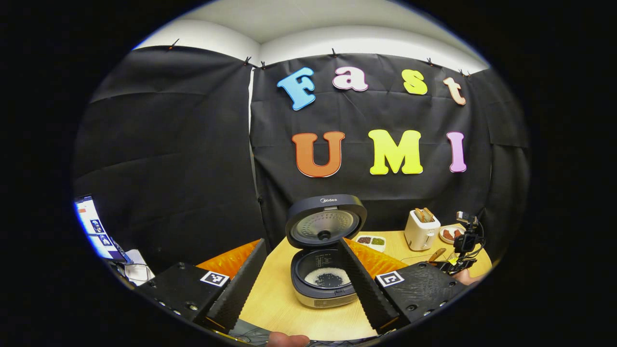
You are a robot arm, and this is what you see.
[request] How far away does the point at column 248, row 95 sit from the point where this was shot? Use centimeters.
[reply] ~84.7 centimetres
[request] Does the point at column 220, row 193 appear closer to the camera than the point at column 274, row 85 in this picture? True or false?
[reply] true
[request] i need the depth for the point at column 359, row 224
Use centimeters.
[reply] ~39.9 centimetres
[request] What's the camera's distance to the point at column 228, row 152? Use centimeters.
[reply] ~78.1 centimetres
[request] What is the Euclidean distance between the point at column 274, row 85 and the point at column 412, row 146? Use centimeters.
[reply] ~99.4 centimetres
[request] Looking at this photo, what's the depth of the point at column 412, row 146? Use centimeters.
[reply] ~74.4 centimetres
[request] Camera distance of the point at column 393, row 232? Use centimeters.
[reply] ~69.4 centimetres
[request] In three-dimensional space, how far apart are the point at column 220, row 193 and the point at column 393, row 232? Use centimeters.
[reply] ~97.9 centimetres
